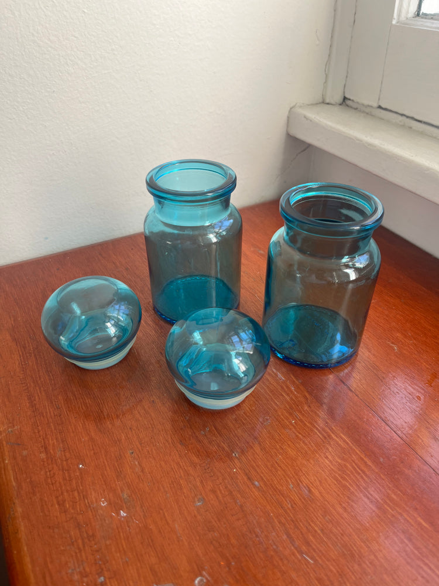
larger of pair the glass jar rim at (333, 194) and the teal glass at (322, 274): The teal glass
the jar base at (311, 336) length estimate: 8.5 centimetres
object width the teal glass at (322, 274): 9.4 centimetres
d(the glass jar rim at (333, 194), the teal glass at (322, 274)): 7.6 centimetres
